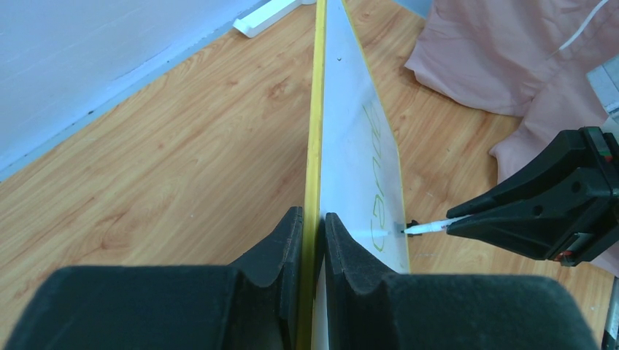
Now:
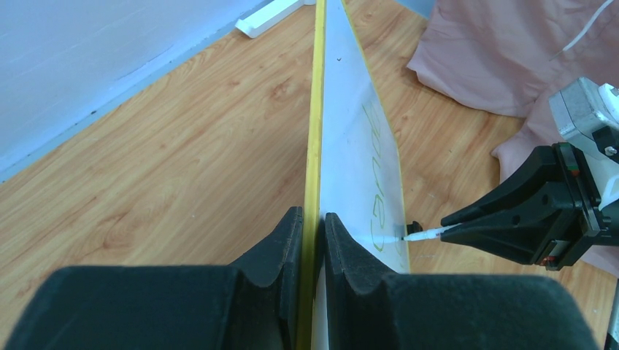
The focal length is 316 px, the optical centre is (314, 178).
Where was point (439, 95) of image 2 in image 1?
[436, 95]
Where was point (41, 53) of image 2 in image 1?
[38, 53]
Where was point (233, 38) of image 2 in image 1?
[231, 37]
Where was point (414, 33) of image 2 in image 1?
[411, 33]
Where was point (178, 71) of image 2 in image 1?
[176, 70]
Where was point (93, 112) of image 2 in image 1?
[90, 112]
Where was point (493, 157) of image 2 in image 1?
[490, 155]
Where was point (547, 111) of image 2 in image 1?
[544, 110]
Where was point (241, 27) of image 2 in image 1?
[239, 26]
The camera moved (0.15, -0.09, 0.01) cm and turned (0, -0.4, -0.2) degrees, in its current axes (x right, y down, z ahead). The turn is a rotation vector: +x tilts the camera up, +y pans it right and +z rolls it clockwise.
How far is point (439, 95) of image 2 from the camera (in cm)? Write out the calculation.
Same point in image 1: (436, 95)
Lens distortion: small
With the camera's turn undone = (436, 95) rotated by (0, 0.4, 0.2) degrees = (439, 95)
Disparity in x = 439 - 439 = 0 px, too small to triangulate
Estimated depth ≈ 54.6 cm
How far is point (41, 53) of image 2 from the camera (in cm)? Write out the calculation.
Same point in image 1: (38, 53)
Lens distortion: small
With the camera's turn undone = (38, 53) rotated by (0, 0.4, 0.2) degrees = (42, 53)
Disparity in x = 42 - 41 = 1 px, too small to triangulate
Estimated depth ≈ 35.8 cm
